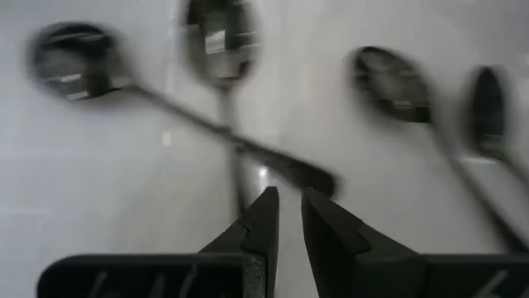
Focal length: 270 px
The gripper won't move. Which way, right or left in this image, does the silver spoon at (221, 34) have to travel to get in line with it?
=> Right
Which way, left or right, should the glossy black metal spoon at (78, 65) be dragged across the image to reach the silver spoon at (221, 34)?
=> Right
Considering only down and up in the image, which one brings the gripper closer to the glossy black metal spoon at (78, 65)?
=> Up
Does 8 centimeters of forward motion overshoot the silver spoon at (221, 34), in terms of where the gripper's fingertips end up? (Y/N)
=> Y
